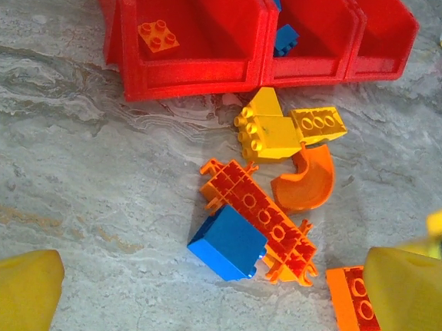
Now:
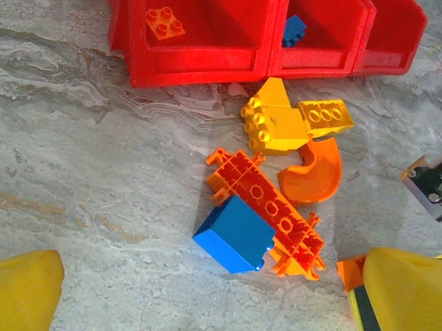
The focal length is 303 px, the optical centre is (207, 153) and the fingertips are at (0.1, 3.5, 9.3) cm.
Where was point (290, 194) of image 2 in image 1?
[283, 202]
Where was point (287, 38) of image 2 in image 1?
[279, 48]
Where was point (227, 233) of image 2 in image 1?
[220, 241]
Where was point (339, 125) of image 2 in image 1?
[331, 132]
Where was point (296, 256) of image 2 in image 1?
[288, 263]
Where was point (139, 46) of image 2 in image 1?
[132, 62]
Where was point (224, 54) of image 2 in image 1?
[215, 66]
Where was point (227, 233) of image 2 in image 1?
[220, 242]
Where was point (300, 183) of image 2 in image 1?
[293, 190]
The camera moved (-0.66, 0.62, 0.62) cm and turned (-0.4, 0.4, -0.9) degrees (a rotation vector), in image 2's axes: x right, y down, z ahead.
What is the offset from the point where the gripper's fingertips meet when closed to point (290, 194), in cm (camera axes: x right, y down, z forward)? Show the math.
Same point in image 1: (283, 202)
Lens distortion: small
Without the rotation = (283, 202) rotated by (0.4, -0.4, 0.9) degrees = (280, 201)
Disparity in x = 280 - 290 = -10 px
Pixels from centre = 280 - 207 = 73 px
Depth = (focal length * move right - pixels from centre * move ahead) / disparity = (303 * (-0.66) - 73 * 0.62) / (-10) = (-199.98 - 45.26) / (-10) = -245.24 / (-10) = 24.5 cm
Right of the camera = (x - centre x) * depth / focal length = (290 - 207) * 24.5 / 303 = 6.7 cm
Down from the camera = (y - centre y) * depth / focal length = (194 - 153) * 24.5 / 303 = 3.3 cm
From the fingertips = (right, down, depth) - fingertips = (6.7, 3.3, 24.5) - (0.1, 3.5, 9.3) = (6.6, -0.2, 15.2) cm
Is that point where the fingertips would close? no
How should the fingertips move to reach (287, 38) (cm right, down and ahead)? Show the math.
Same point in image 1: (279, 48)
Lens distortion: small
Without the rotation = (279, 48) rotated by (0.4, -0.4, 0.9) degrees = (279, 47)
Disparity in y = 47 - 38 = 9 px, too small to triangulate
Estimated depth ≈ 30.1 cm
Right of the camera = (x - centre x) * depth / focal length = (287 - 207) * 30.1 / 303 = 7.9 cm
Down from the camera = (y - centre y) * depth / focal length = (38 - 153) * 30.1 / 303 = -11.4 cm
From the fingertips = (right, down, depth) - fingertips = (7.9, -11.4, 30.1) - (0.1, 3.5, 9.3) = (7.8, -14.9, 20.8) cm
Is that point where the fingertips would close? no
